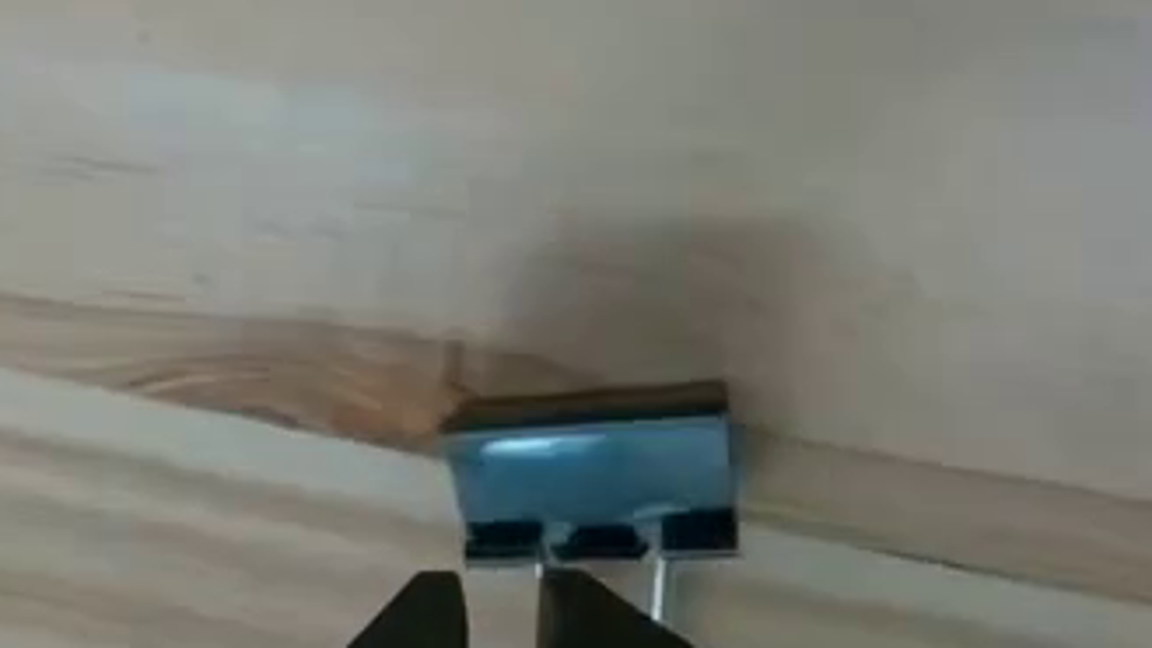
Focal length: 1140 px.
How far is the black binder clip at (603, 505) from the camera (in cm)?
13.2
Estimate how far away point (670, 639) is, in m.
0.088
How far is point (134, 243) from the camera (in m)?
0.157
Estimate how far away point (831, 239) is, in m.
0.132
